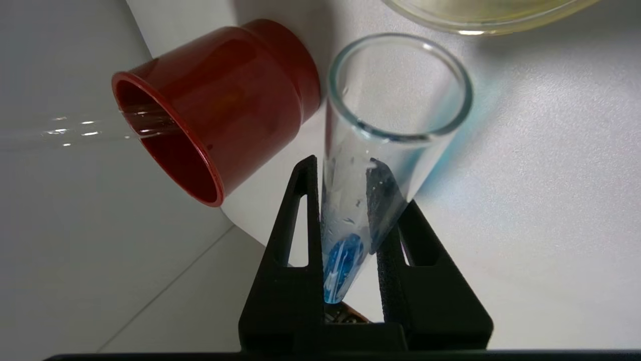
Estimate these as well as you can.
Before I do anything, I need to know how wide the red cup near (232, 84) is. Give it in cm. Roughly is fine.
7 cm, roughly.
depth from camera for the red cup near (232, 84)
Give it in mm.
158 mm.
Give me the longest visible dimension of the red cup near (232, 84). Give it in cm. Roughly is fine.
Around 11 cm long.
